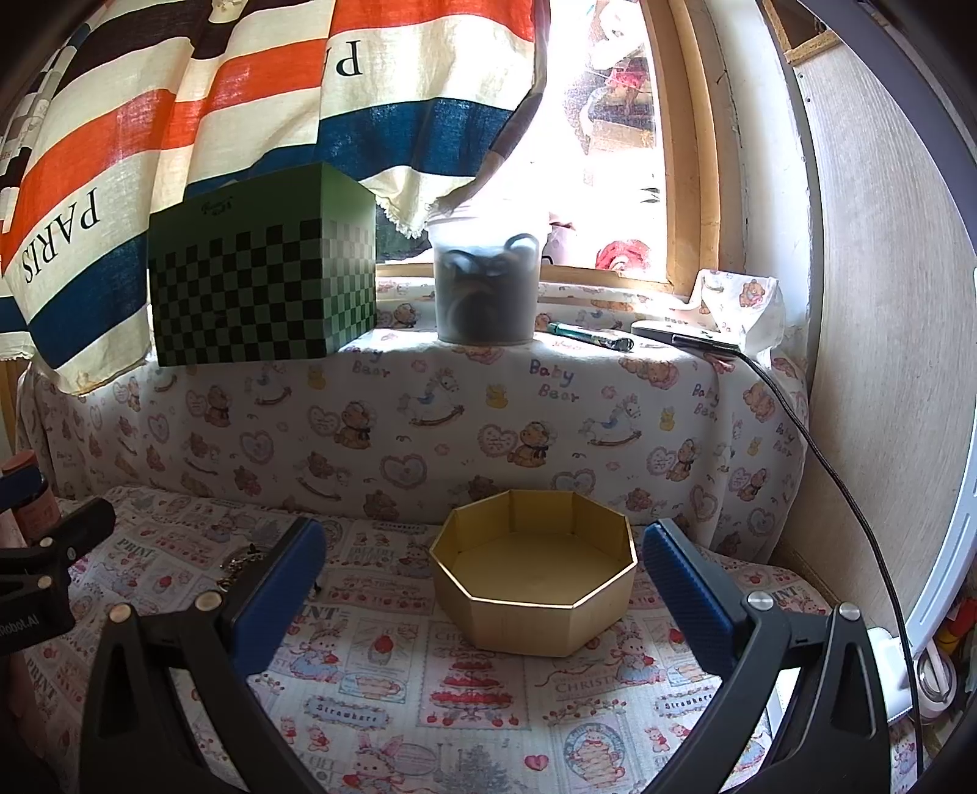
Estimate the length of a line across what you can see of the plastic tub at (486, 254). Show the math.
Real span ~ 7.8 cm
Edges: (434, 279), (539, 269)
Span in pixels = sqrt((539 - 434)**2 + (279 - 269)**2) = 105 px
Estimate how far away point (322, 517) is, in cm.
28.6
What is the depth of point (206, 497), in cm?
29.0
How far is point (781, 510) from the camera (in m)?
0.270
